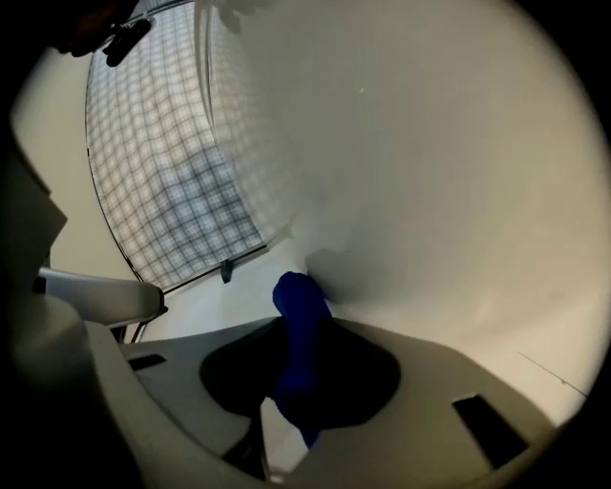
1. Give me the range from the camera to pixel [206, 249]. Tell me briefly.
Pixel [206, 249] sits about 0.543 m away.
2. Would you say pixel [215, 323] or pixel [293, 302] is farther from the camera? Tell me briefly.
I think pixel [215, 323].
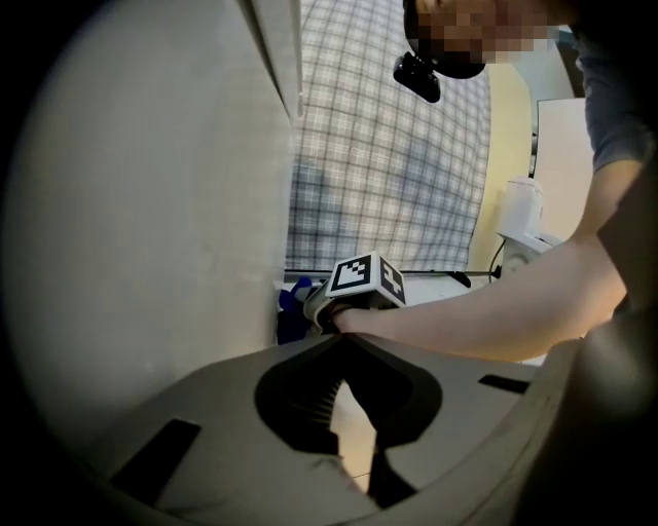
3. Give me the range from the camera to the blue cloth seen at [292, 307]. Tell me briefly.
The blue cloth seen at [292, 307] sits about 0.272 m away.
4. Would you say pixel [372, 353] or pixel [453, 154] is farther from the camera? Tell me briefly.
I think pixel [453, 154].
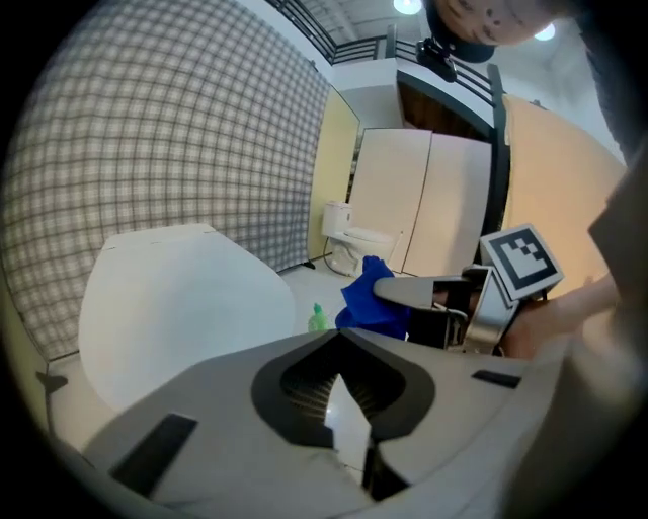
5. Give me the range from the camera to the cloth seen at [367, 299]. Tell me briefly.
The cloth seen at [367, 299] sits about 0.178 m away.
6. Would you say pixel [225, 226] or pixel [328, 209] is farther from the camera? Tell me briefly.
I think pixel [328, 209].
